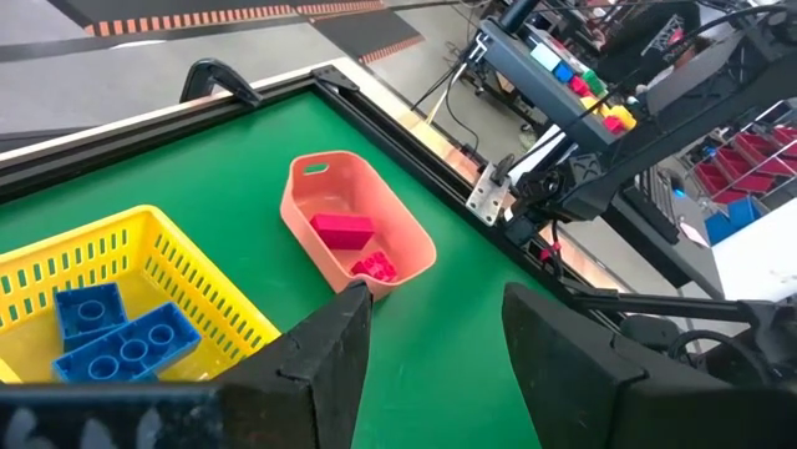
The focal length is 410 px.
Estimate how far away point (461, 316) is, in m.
0.48
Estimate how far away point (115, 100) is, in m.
1.51
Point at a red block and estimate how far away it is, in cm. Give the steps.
Position in the image: (344, 231)
Endpoints: (341, 248), (343, 215)
Size in the image = sqrt((343 - 341)^2 + (248 - 215)^2) = 33 px
Real size: about 3.4 cm
Depth = focal length * real size / size in the image = 410 * 3.4 / 33 = 42.2 cm
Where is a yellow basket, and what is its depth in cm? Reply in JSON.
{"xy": [128, 250], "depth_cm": 28.0}
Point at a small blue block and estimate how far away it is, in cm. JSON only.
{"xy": [90, 307], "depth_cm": 24.9}
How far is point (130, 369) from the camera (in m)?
0.23
